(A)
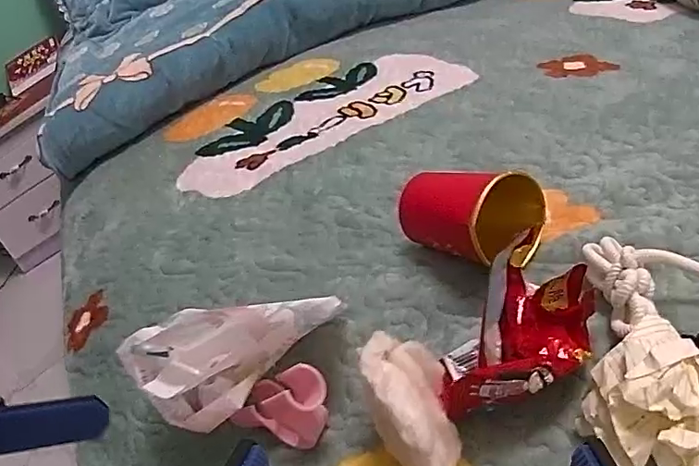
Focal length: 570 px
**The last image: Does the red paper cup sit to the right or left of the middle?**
right

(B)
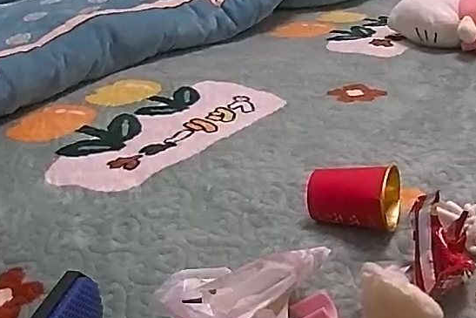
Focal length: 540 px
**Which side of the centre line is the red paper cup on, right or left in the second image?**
right

